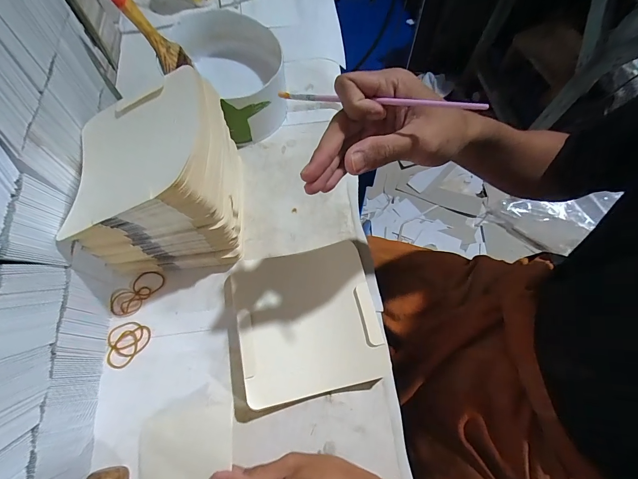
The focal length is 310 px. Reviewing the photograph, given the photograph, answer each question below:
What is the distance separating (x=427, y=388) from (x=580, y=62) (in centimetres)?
100.2

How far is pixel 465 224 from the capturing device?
4.012 feet

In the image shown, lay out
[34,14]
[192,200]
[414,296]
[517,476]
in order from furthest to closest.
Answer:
1. [414,296]
2. [517,476]
3. [34,14]
4. [192,200]

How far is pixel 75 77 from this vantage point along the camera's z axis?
0.385m

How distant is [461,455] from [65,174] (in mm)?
588

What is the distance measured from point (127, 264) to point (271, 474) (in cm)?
28.2

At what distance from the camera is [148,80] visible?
487 millimetres

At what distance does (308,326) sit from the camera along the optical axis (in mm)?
374

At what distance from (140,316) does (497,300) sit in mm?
462

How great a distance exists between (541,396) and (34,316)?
20.85 inches

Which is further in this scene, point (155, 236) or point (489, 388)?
point (489, 388)

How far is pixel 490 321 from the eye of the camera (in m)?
0.410

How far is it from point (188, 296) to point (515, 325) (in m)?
0.414

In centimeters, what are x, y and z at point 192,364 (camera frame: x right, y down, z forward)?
(-14.7, 14.5, 36.3)

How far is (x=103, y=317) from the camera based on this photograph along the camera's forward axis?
14.79 inches

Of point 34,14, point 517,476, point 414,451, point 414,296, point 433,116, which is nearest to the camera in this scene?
point 433,116

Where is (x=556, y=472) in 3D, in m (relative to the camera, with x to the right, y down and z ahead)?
(0.268, 0.263, 0.352)

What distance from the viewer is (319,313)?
38.0cm

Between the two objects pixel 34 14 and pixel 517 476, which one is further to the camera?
pixel 517 476

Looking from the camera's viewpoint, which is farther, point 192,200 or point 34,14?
point 34,14

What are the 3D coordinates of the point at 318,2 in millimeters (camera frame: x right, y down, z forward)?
(-1, -506, 667)

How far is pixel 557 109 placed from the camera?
1028 mm

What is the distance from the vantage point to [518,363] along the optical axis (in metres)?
0.376
